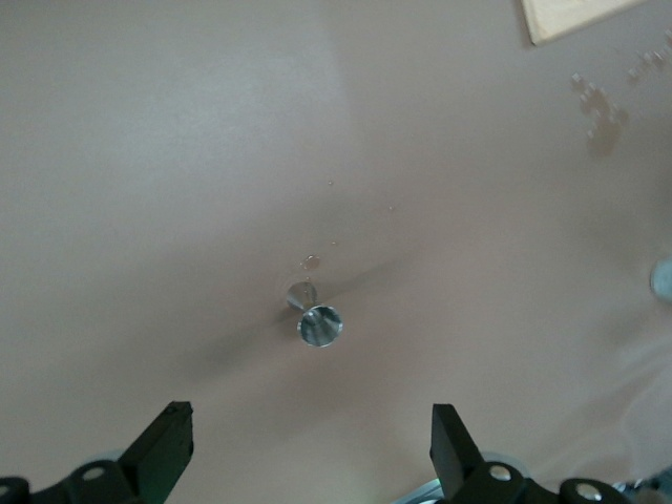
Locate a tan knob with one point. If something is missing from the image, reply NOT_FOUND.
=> NOT_FOUND
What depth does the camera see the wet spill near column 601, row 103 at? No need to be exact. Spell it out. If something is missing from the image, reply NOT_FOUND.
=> Sixty-one centimetres.
